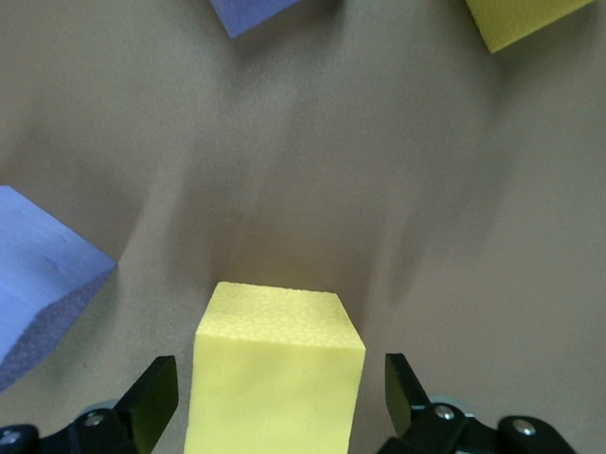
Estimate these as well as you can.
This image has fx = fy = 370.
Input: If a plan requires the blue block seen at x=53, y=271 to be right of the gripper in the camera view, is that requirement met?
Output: no
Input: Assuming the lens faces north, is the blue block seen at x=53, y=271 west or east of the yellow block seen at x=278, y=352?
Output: west
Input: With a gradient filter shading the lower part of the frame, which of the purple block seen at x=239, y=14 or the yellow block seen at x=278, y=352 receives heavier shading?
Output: the yellow block
